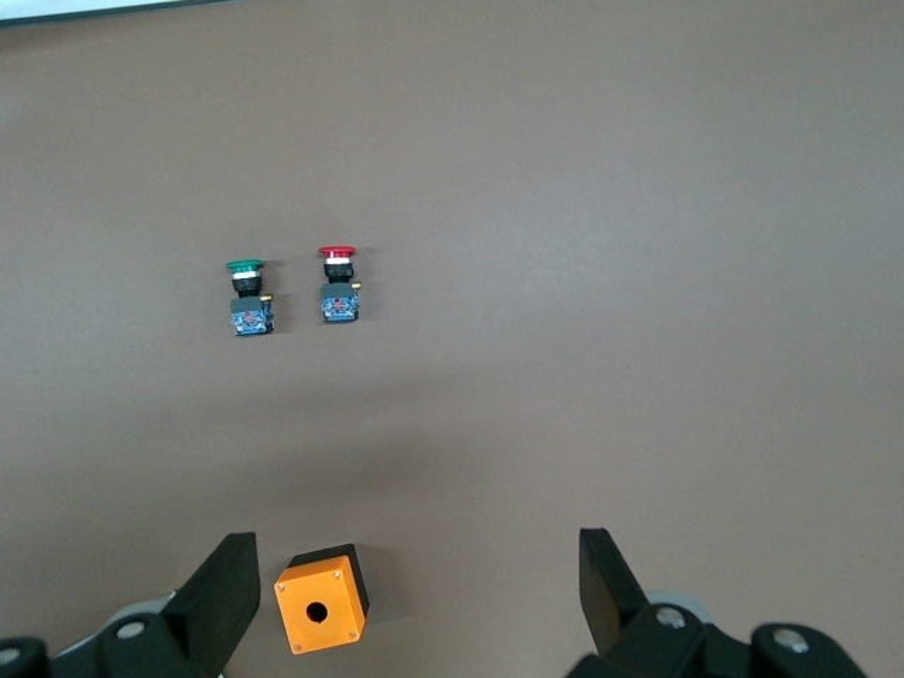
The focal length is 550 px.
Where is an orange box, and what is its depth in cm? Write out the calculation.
Pixel: (321, 593)
Edge pixels: (310, 552), (333, 645)
Apparent span = √((333 - 310)² + (645 - 552)²) = 96 px
Actual span ≈ 9.8 cm
Depth = focal length × actual span / apparent span = 550 × 9.8 / 96 = 56.1 cm
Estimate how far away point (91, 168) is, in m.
0.590
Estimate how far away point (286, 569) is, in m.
0.578
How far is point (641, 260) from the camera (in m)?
0.584
